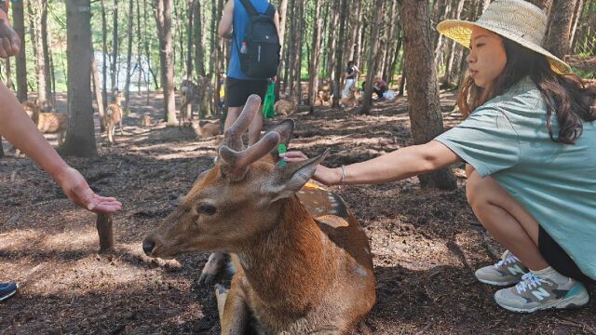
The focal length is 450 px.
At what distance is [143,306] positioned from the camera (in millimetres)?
2977

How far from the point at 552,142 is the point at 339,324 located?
1481 mm

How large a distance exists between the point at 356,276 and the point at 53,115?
1129cm

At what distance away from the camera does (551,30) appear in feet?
21.5

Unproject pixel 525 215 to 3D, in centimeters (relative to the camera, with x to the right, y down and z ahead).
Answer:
(128, 27, 250)

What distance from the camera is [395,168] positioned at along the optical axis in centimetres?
240

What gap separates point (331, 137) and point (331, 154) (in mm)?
2281

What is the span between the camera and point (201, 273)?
3.44 m

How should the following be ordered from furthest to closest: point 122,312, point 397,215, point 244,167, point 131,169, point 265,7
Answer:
point 131,169 → point 265,7 → point 397,215 → point 122,312 → point 244,167

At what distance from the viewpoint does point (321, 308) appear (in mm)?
2375

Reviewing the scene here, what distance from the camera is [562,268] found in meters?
2.46

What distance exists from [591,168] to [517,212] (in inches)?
17.2

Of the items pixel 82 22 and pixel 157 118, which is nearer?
pixel 82 22

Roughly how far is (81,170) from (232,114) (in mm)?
3133

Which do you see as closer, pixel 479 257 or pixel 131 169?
pixel 479 257

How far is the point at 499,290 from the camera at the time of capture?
2.70 meters

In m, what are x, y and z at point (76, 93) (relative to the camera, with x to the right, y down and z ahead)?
(-3.83, -1.28, 7.72)

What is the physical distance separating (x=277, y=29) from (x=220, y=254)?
3.22 metres

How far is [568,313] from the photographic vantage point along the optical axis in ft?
8.18

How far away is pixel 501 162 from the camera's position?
2322 mm

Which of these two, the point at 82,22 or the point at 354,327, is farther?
the point at 82,22

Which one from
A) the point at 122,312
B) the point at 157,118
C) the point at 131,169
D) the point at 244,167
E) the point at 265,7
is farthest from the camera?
the point at 157,118

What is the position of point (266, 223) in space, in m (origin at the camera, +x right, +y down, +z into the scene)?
(-0.16, 0.28, 2.24)
